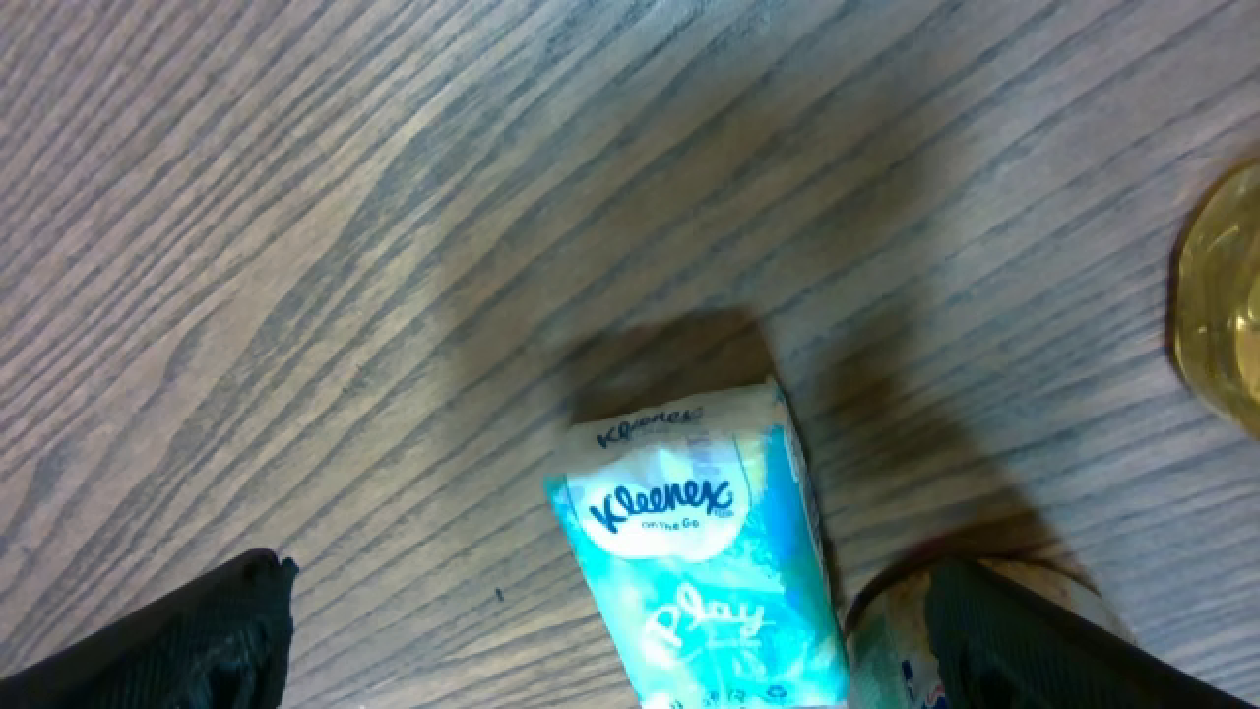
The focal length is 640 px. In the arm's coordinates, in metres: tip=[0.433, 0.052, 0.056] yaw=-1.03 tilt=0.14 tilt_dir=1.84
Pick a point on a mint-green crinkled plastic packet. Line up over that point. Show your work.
Mint-green crinkled plastic packet: pixel (680, 485)
Going straight down, the gripper lands at: (649, 454)
Offset right in the image: about 0.006 m
Offset up in the image: about -0.005 m
Image right, in the arm's axes = (cos(yaw), sin(yaw)) = (cos(-1.03), sin(-1.03)) = (0.515, -0.857)
Image up, in the arm's axes = (-sin(yaw), cos(yaw)) = (0.857, 0.515)
Move = offset right * image right + offset up * image up = 0.006 * (0.515, -0.857) + (-0.005) * (0.857, 0.515) = (-0.001, -0.008) m
Target = tip + move = (0.433, 0.052) + (-0.001, -0.008) = (0.432, 0.044) m
Length of the move = sqrt((-0.001)^2 + (-0.008)^2) = 0.008 m
Lined up already (within 0.02 m)? 0.008 < 0.02, so yes
